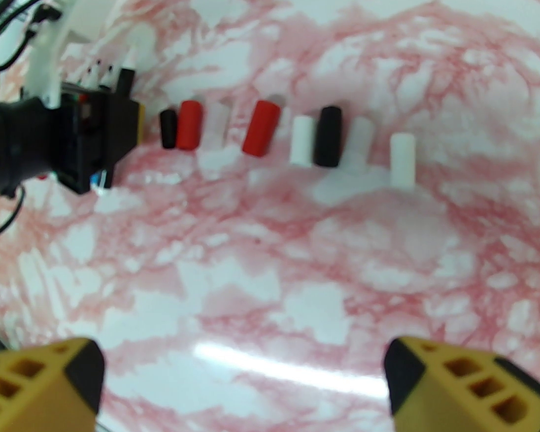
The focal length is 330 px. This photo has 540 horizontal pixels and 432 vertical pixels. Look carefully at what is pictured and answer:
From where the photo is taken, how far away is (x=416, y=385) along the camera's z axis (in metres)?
0.075

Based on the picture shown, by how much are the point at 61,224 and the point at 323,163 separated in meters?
0.295

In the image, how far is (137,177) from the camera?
270 mm

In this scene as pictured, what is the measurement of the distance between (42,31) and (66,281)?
0.261m

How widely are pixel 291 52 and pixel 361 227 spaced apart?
136 mm

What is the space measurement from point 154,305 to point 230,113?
166 mm

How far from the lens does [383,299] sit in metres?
0.189

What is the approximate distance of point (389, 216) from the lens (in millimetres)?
191

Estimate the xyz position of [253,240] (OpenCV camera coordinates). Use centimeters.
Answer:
(-1.1, 1.6, 22.4)

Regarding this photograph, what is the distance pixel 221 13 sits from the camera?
25.0cm

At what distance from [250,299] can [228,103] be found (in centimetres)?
14.5

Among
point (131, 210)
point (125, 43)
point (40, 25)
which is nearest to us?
point (40, 25)

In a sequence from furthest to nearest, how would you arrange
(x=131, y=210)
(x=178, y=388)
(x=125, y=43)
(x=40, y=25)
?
(x=125, y=43) → (x=131, y=210) → (x=178, y=388) → (x=40, y=25)

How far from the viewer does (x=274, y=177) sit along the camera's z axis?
0.725 ft

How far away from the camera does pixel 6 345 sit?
38.7 centimetres

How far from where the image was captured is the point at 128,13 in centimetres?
30.4

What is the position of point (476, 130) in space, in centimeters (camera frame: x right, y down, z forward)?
(13.2, -5.2, 17.0)

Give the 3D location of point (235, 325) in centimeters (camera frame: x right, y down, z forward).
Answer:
(-2.3, 7.8, 22.5)

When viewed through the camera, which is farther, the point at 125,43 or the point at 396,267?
the point at 125,43

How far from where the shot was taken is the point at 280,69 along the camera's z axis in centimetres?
22.5

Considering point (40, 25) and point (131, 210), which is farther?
point (131, 210)

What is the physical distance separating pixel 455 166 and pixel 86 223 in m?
0.325

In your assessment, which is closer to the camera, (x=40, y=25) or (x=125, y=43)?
(x=40, y=25)
